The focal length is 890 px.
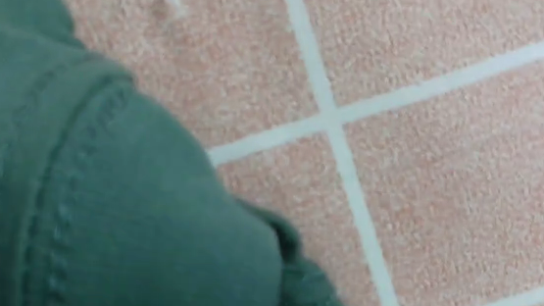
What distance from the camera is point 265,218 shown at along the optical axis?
14.2 cm

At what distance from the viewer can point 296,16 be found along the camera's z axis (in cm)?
14.0

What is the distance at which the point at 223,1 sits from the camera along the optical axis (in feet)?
0.456

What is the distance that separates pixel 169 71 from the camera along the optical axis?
5.49 inches

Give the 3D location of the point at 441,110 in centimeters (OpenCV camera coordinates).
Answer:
(2.7, -0.7, 14.3)

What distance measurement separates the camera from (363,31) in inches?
5.55

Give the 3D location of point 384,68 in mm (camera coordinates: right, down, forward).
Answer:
(18, -13, 142)

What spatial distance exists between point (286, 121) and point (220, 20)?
0.060 feet

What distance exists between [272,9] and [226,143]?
0.022 m

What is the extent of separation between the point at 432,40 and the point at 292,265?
0.042 m

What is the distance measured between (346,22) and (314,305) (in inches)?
1.76

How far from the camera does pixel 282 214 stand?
5.61 inches

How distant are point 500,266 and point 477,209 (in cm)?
1.1

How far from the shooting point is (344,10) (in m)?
0.140

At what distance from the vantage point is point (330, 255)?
144 millimetres

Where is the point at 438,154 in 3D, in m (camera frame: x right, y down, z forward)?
(0.027, 0.000, 0.144)

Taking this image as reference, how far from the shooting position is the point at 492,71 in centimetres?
14.3

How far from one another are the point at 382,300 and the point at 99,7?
64 millimetres
